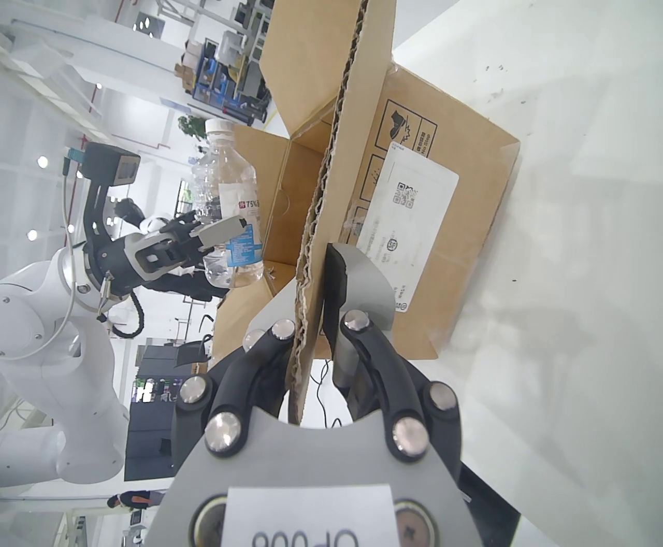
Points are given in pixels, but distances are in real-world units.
Give me the direct distance from the point at (421,112) to the point at (414,150).
28 mm

Judge whether the point at (414,150) lies more than 80 mm away from the camera. Reply YES or NO.
YES

depth from camera for the point at (402,249)
208 mm

Which is closer to the camera if you compare the point at (421,112) and the point at (529,139)?
the point at (421,112)

Range to the point at (480,216)?
243 mm

Answer this for the image: the point at (189,455) closer to the camera than the point at (398,362)? Reply YES or NO.
YES

Not the pixel distance, the real one: how far is the point at (398,362) from the point at (529,139)?
328 mm

what is distance between the point at (402,249) and the point at (480,216)
106 mm

